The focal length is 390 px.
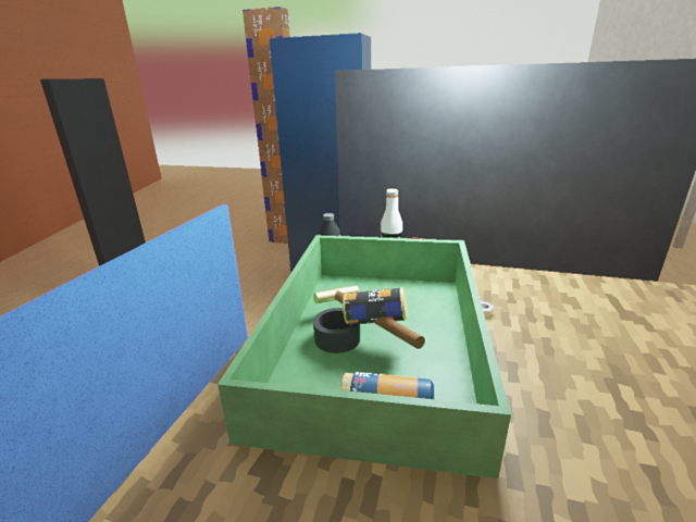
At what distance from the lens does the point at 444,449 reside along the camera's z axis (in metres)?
0.544

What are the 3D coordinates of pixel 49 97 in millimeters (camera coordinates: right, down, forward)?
(-1284, -704, 1692)

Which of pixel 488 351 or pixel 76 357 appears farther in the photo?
pixel 76 357

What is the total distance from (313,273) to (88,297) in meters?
0.515

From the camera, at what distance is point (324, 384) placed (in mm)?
725

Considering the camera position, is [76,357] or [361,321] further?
[76,357]

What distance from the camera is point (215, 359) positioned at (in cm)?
137.9

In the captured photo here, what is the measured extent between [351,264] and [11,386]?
2.534 feet

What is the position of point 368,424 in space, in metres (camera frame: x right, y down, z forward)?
(0.028, 0.228, 0.548)

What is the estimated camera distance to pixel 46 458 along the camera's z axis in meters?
0.813

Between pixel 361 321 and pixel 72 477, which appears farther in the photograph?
pixel 72 477

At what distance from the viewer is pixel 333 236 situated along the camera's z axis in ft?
3.578

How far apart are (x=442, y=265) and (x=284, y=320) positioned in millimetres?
473

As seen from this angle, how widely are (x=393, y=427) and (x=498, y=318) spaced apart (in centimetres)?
48.3

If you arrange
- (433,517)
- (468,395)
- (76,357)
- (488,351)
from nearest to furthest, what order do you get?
(433,517) < (488,351) < (468,395) < (76,357)

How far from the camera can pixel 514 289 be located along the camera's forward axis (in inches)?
40.86

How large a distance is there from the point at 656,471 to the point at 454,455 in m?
0.289

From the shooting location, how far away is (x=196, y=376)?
127.9 centimetres

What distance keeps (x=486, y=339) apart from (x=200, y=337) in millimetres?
960

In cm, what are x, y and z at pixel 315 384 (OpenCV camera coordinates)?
(-5.9, 22.8, 72.6)

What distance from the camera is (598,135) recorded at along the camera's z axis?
114.8 centimetres

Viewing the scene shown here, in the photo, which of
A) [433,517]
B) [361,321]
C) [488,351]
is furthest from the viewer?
[361,321]

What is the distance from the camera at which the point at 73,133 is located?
1782 millimetres
